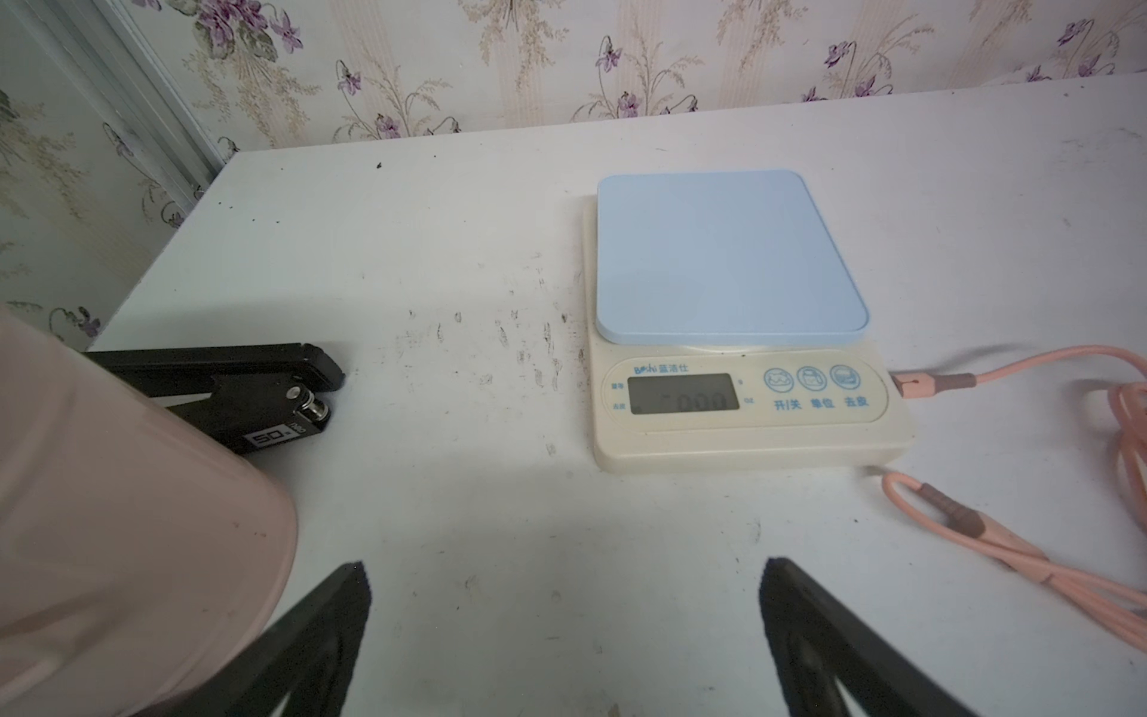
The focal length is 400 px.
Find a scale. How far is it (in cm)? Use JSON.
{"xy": [738, 374], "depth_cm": 17.9}
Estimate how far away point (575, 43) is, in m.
0.34
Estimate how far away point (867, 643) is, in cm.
6.8
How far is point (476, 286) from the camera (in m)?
0.26
